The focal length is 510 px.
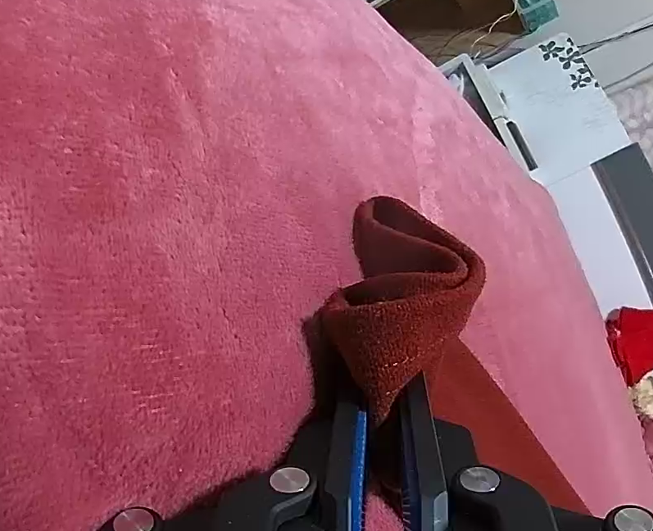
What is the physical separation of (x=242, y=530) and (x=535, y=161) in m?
1.76

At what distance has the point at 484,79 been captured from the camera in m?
1.53

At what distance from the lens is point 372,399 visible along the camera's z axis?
11.1 cm

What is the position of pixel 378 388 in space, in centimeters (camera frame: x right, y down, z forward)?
(1.1, 2.8, 11.0)

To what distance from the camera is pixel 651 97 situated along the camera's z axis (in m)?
1.44

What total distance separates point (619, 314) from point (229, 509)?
1693 millimetres

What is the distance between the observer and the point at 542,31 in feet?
5.33

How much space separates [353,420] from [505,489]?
0.04m

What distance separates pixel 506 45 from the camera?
1687mm

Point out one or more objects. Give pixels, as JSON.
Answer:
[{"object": "garment", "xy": [410, 301]}, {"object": "bed cover", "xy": [9, 105]}]

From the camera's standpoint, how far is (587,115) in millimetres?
1525

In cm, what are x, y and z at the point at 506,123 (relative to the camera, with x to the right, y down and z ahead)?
(58.6, -46.5, 152.5)

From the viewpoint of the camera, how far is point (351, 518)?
0.08 metres

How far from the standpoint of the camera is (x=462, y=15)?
1.63m

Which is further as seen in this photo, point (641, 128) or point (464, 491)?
point (641, 128)

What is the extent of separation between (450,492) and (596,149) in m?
1.75
